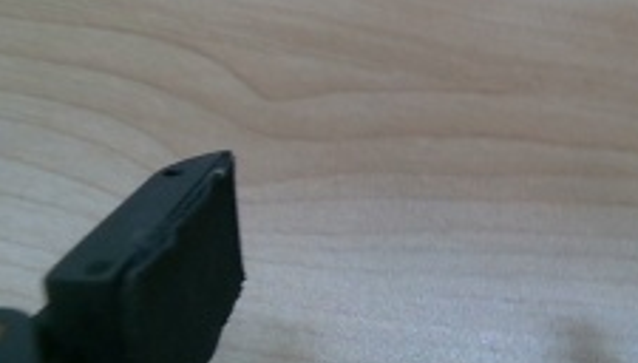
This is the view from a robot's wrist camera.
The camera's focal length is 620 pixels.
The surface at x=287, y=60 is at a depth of 16.2 cm.
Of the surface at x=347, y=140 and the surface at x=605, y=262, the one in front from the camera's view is the surface at x=605, y=262.
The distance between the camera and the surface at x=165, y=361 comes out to 7.5 cm.
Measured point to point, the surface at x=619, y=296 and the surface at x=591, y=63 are 6.3 cm apart.
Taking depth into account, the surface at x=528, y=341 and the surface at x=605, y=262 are 2.5 cm apart.
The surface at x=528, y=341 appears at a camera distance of 12.2 cm.
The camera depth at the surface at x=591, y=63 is 15.2 cm.
